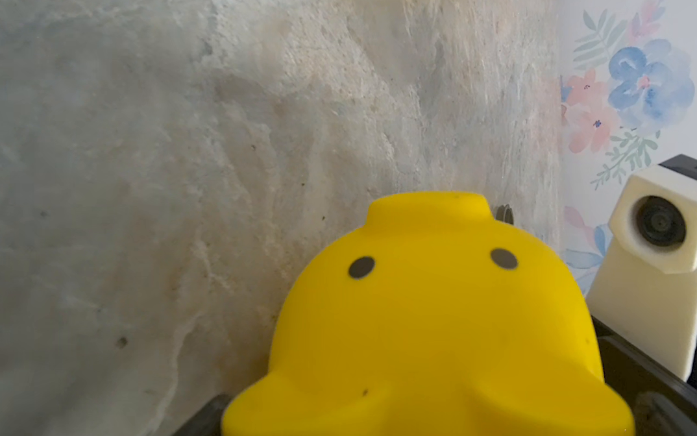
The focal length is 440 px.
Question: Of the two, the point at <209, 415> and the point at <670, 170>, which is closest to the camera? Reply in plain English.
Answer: Looks like the point at <209, 415>.

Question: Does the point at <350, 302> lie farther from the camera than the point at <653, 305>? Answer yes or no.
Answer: no

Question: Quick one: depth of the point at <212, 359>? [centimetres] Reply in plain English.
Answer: The depth is 14.0 cm.

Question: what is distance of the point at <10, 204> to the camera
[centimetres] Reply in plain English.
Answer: Somewhere near 10.2 cm.

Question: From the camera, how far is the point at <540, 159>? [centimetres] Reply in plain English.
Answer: Roughly 52.3 cm.

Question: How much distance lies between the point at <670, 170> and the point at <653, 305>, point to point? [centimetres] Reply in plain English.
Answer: Just about 5.3 cm.

